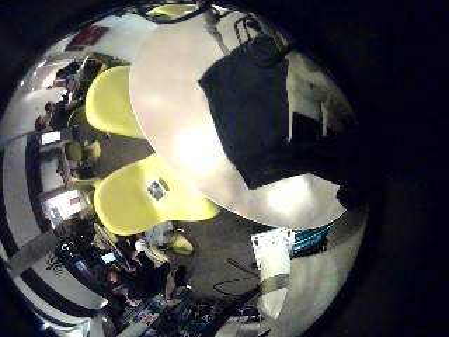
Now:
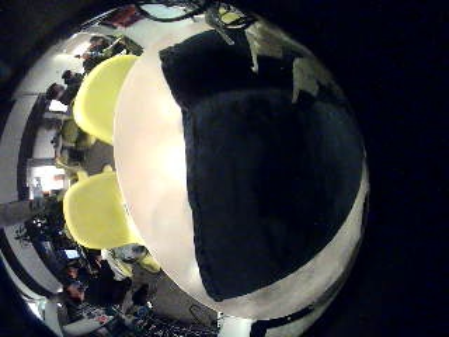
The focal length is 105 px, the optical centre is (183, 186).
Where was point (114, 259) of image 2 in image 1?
[148, 248]
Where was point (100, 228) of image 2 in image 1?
[132, 214]
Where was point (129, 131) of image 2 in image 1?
[151, 112]
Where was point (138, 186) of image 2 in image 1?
[166, 138]
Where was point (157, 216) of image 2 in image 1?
[183, 148]
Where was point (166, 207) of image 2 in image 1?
[186, 140]
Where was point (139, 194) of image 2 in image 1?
[168, 142]
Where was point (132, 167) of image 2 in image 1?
[160, 130]
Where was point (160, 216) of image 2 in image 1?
[185, 147]
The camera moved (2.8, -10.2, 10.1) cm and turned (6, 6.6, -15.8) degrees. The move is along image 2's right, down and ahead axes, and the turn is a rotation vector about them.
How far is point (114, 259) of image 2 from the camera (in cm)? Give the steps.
Match in image 1: (148, 248)
Lens distortion: too large to triangulate
Estimated depth ≈ 86.7 cm
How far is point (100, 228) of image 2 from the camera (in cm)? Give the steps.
Match in image 1: (132, 214)
Lens distortion: too large to triangulate
Estimated depth ≈ 49.6 cm
